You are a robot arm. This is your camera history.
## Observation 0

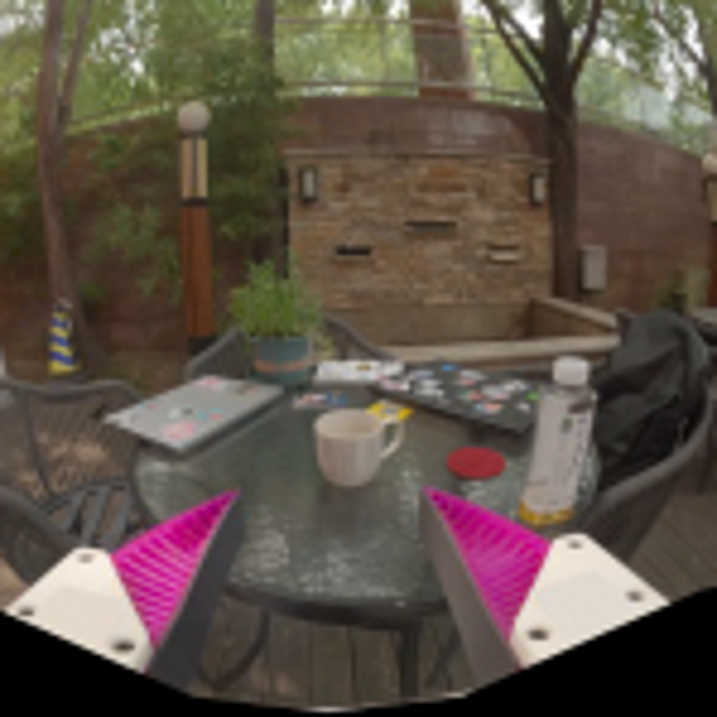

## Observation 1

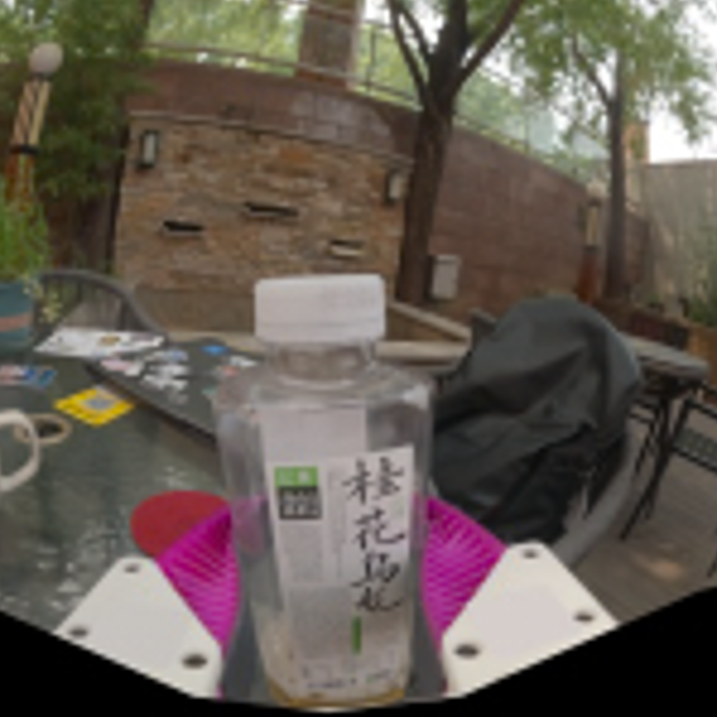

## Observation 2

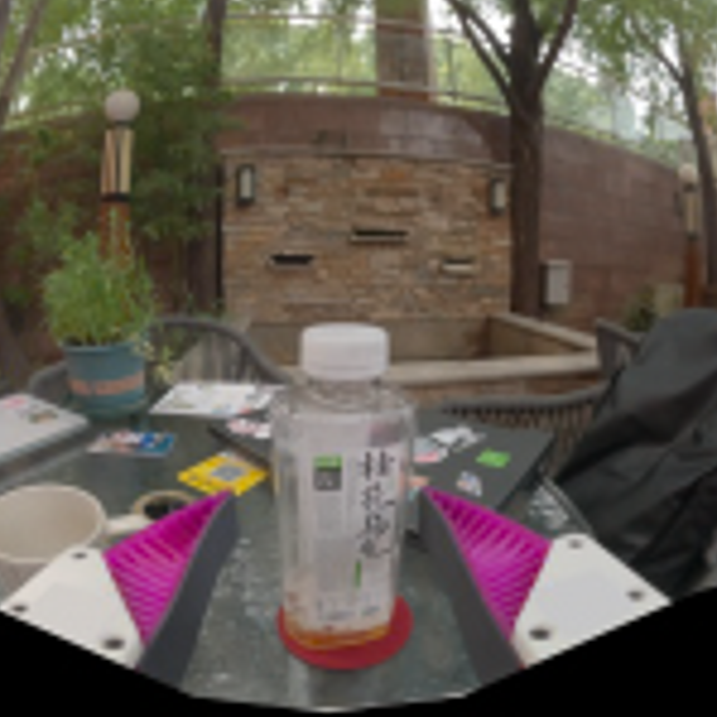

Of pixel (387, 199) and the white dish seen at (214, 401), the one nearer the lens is the white dish seen at (214, 401).
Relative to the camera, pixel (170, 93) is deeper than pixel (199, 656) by 2.17 m.
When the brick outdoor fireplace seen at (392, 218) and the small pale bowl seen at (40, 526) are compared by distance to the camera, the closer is the small pale bowl.
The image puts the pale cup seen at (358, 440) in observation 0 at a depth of 0.52 m.
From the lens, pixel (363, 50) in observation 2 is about 2.97 m away.
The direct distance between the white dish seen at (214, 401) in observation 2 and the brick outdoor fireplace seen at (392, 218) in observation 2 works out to 2.98 m.
